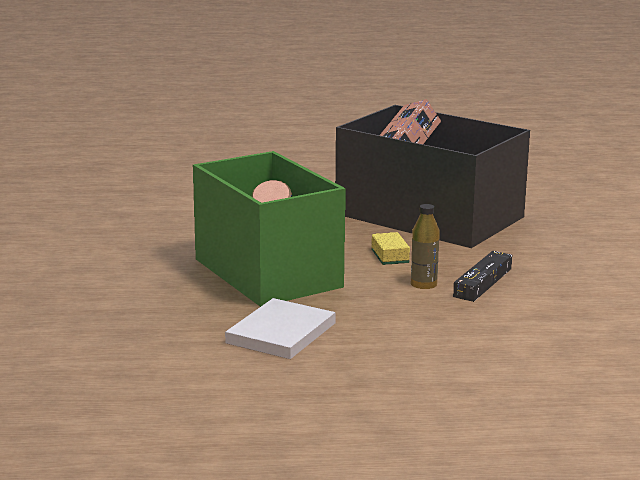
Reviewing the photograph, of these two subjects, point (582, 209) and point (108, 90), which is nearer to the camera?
point (582, 209)

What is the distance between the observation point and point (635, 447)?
2057mm

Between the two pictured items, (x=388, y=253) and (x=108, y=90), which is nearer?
(x=388, y=253)

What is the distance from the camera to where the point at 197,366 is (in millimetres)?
2316

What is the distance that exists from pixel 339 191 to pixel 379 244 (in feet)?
0.851

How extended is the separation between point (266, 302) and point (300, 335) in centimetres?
20.6

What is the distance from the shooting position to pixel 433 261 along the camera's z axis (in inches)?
103.97

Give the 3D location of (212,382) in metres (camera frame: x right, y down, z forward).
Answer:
(-0.192, 0.254, 2.258)

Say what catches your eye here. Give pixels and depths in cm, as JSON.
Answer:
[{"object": "bottle", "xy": [425, 249], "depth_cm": 262.6}]

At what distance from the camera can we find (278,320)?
8.026ft

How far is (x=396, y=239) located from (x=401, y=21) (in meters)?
2.650

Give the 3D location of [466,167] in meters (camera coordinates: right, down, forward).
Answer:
(0.327, -0.162, 2.823)

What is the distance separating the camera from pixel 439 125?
3.137 meters

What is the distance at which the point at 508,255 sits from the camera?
274.5 centimetres

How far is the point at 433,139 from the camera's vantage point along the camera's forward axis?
10.366 ft

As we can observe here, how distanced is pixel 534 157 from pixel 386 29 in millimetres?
1765

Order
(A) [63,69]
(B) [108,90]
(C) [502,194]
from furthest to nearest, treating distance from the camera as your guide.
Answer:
(A) [63,69] > (B) [108,90] > (C) [502,194]

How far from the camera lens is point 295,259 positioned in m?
2.574
